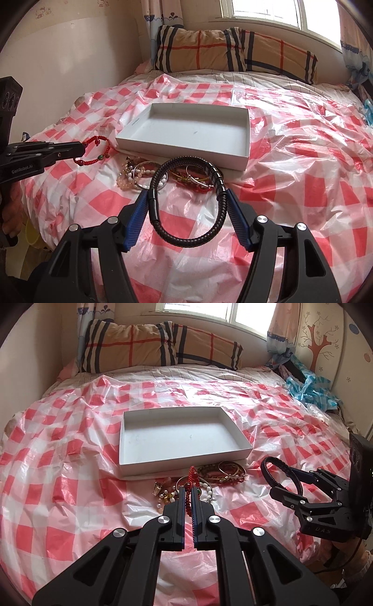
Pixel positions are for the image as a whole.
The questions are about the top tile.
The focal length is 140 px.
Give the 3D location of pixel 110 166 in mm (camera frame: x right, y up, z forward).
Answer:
(-166, -22, 279)

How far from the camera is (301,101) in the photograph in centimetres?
42.8

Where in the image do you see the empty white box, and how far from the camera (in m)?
[187,137], 0.328 m

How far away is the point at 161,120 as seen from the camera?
397 millimetres

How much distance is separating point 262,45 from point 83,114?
112.1 centimetres

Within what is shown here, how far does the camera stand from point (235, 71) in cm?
74.5

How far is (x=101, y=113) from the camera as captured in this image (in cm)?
52.8

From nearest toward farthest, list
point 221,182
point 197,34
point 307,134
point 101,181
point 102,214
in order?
point 221,182 → point 102,214 → point 101,181 → point 307,134 → point 197,34

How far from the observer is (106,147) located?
1.073 ft

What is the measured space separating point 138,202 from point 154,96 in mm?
622

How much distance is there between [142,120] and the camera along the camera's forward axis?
15.41 inches

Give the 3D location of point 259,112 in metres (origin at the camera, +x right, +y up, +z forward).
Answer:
(0.211, 0.130, 0.370)

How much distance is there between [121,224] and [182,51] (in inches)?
40.15

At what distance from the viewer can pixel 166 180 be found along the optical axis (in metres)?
0.241

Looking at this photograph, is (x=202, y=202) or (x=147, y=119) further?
(x=147, y=119)

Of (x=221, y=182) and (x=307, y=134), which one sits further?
(x=307, y=134)

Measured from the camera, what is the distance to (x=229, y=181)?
230 mm

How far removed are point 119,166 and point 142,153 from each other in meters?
0.058

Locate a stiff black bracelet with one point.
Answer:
[187, 198]
